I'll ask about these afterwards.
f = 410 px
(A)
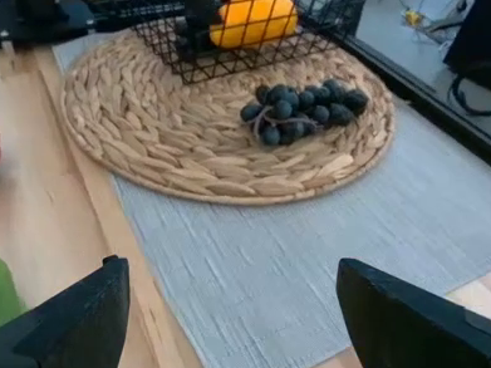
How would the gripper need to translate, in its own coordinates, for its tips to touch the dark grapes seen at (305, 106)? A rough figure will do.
9 centimetres right, 1 centimetre up and 29 centimetres forward

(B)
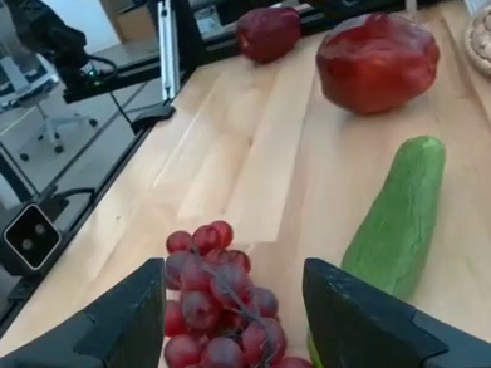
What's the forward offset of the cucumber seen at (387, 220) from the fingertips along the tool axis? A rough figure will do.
Approx. 9 centimetres

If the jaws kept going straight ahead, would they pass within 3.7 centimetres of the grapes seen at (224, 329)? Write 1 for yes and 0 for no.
0

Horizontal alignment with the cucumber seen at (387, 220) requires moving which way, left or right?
Right

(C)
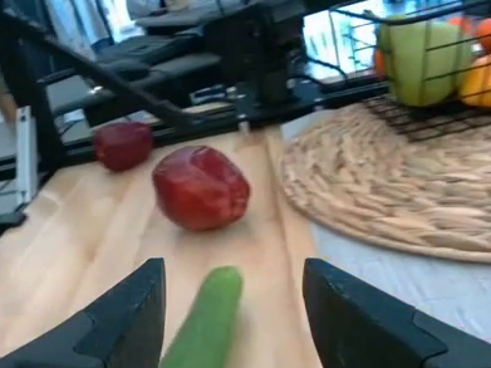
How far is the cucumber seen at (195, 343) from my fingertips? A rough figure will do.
Approx. 14 centimetres

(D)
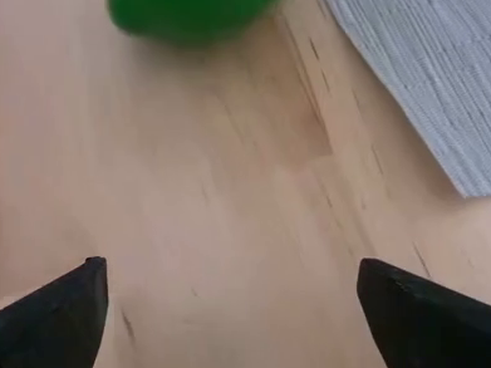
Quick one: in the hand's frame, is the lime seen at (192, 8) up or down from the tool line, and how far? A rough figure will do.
7 centimetres up

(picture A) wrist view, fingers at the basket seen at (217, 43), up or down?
Up

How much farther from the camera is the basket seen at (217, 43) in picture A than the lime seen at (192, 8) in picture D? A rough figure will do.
32 centimetres

